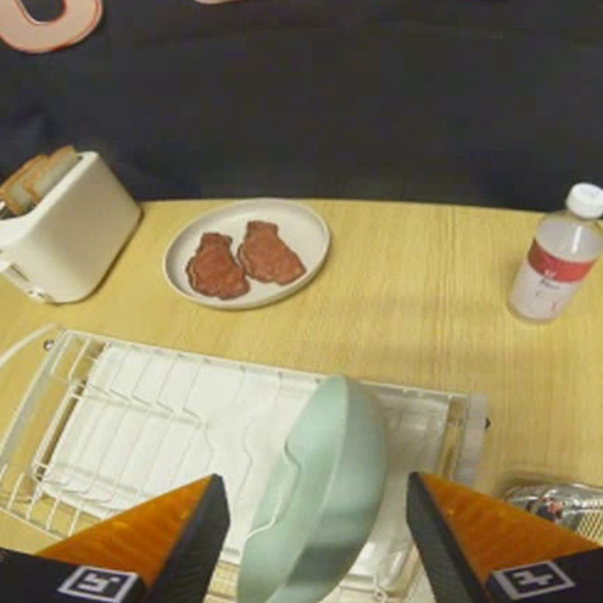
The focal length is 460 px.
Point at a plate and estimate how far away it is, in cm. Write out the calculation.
Location: (299, 221)
Endpoints: (167, 276), (328, 232)
Span in the image = sqrt((328 - 167)^2 + (276 - 232)^2) = 167 px
True span ≈ 19.7 cm
Distance from the camera = focal length * true span / span in the image = 460 * 19.7 / 167 = 54.3 cm
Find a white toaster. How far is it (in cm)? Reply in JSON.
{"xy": [50, 249], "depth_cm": 46.1}
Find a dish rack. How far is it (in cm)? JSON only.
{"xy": [144, 416], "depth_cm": 43.4}
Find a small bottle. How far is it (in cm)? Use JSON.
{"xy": [572, 239], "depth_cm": 30.6}
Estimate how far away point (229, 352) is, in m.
0.465
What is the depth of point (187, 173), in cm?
63.6
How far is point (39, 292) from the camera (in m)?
0.509
